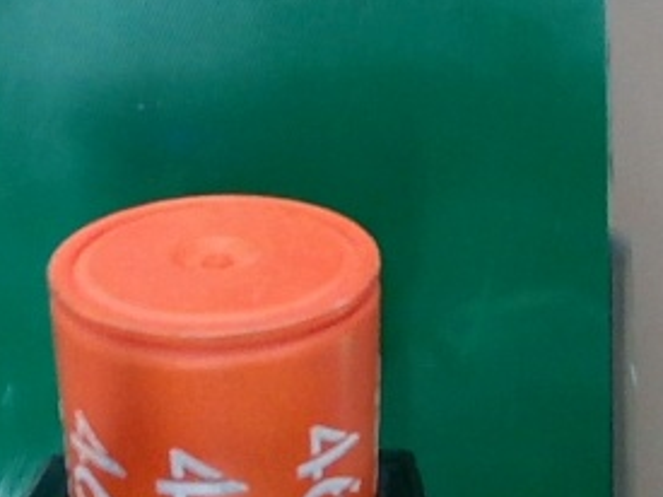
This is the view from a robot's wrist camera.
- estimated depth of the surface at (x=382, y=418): 20.9 cm.
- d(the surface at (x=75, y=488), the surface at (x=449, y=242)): 10.2 cm.
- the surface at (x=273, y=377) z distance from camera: 10.9 cm.
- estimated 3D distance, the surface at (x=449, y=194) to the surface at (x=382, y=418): 5.1 cm.
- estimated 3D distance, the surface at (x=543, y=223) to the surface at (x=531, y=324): 2.2 cm.
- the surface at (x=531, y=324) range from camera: 20.8 cm.
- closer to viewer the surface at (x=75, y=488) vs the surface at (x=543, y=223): The surface at (x=75, y=488).
